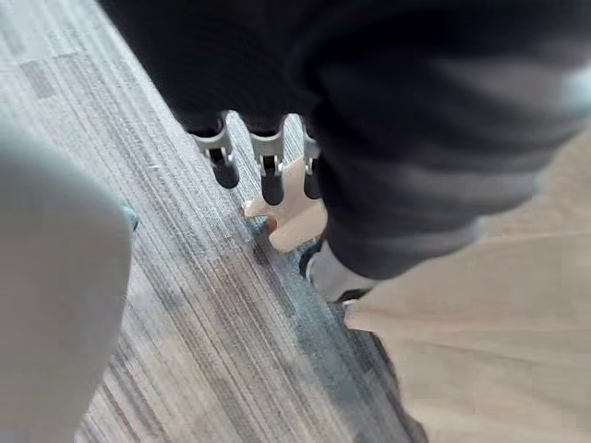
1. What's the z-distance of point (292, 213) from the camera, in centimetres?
Roughly 42.1 cm from the viewpoint.
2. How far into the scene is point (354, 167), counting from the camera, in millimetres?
The camera is 61 mm from point (354, 167).
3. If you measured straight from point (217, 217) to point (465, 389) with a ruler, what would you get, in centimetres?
Approximately 49.1 cm.
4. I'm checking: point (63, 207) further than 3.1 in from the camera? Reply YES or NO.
YES.
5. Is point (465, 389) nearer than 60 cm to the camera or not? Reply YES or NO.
YES.
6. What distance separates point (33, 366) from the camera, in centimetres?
Estimated at 12.9 cm.
